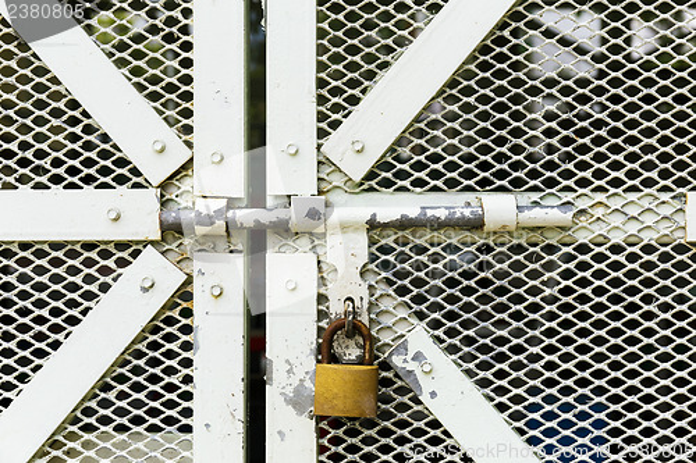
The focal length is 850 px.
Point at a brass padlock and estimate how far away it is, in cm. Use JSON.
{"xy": [345, 378], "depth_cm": 61.5}
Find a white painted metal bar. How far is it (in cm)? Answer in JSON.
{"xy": [291, 356], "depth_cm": 65.1}
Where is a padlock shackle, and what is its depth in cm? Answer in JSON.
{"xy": [341, 326], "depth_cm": 63.1}
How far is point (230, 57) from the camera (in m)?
0.651
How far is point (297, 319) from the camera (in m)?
0.650
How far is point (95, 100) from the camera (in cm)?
65.4
